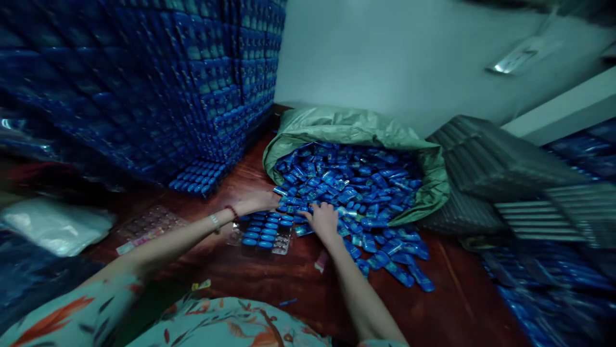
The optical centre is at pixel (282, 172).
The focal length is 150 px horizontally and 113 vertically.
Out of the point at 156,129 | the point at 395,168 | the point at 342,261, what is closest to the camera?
the point at 342,261

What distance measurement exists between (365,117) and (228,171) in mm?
583

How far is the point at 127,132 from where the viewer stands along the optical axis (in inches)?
12.69

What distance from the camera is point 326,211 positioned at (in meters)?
0.42

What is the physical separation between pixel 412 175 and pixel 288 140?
1.504 feet

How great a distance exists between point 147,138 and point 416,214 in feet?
2.57

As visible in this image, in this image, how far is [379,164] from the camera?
52.5cm

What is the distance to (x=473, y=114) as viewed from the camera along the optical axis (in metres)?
0.72

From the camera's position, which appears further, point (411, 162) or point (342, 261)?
point (411, 162)

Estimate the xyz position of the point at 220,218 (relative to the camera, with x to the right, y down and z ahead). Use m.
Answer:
(-0.126, 0.125, 0.310)

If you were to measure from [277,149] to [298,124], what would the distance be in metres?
0.15

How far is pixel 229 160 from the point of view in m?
0.56

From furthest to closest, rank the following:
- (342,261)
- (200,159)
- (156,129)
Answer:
(200,159), (156,129), (342,261)

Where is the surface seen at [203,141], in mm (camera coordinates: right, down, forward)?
(-251, -132, 483)

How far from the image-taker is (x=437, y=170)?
1.453 feet

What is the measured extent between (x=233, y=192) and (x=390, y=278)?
0.56 meters

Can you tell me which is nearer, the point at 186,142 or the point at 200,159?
the point at 186,142

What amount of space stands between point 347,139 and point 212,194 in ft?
1.61

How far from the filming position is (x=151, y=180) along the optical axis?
17.52 inches

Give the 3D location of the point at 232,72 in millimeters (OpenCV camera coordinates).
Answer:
(-134, -356, 408)

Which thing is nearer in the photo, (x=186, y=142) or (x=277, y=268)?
(x=277, y=268)

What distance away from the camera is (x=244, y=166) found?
65.3 centimetres

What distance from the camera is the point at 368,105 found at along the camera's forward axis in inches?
27.63
